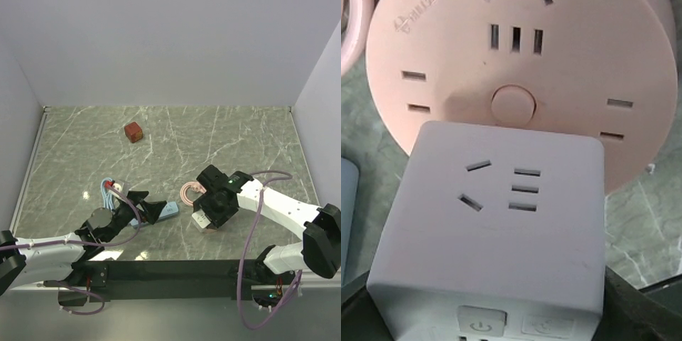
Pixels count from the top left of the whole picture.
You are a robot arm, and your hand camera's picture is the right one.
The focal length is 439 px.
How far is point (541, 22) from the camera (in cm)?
12.2
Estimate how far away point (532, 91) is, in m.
0.138
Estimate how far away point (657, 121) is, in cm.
13.9
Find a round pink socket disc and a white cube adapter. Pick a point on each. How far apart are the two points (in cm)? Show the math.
Round pink socket disc: pixel (521, 52), depth: about 13.0 cm
White cube adapter: pixel (493, 241), depth: about 11.5 cm
Gap across the image: about 5.6 cm
Depth gap = 13.0 - 11.5 = 1.5 cm
Total distance = sqrt(gap across the image^2 + depth gap^2) = sqrt(5.6^2 + 1.5^2) = 5.8 cm
